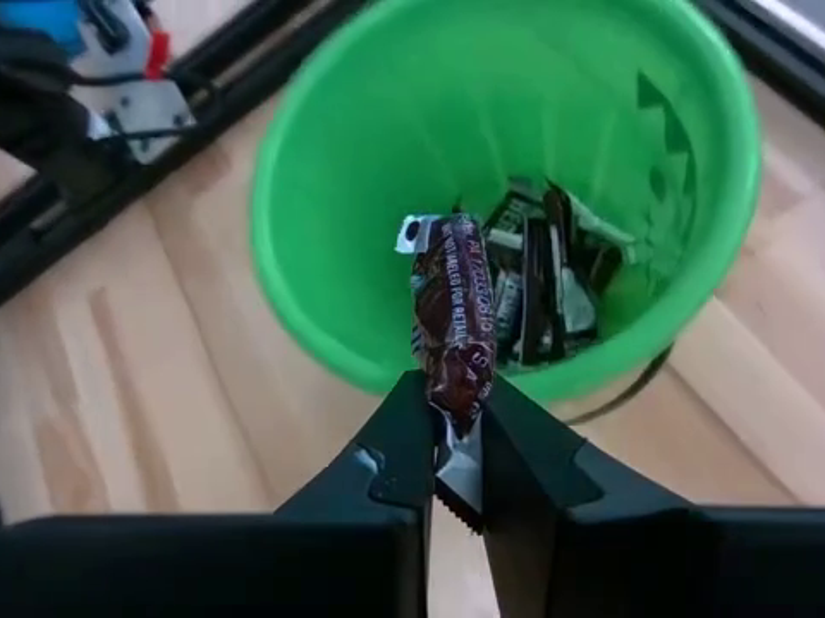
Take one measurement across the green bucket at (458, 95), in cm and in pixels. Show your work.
Physical size ≈ 16.2 cm
Opposite edges: (253, 200), (755, 200)
Apparent size = 755 - 253 = 502 px
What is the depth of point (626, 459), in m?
0.26
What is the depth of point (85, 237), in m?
0.42
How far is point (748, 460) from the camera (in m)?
0.25
